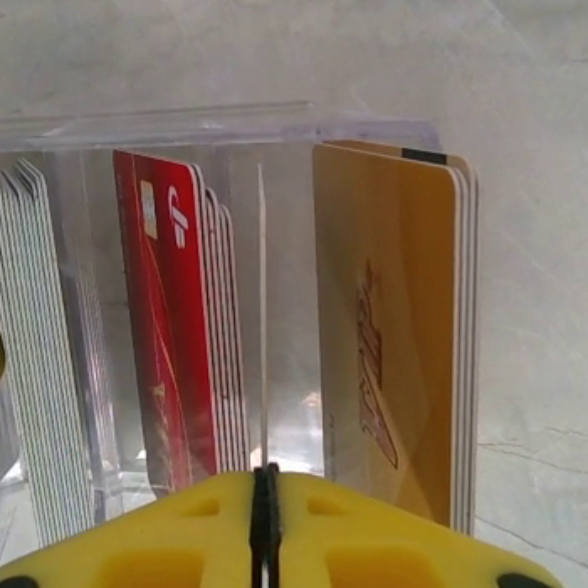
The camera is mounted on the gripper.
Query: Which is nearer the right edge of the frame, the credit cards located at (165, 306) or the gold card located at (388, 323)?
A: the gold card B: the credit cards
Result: A
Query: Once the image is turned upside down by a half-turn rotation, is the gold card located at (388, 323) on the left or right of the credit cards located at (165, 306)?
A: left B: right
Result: A
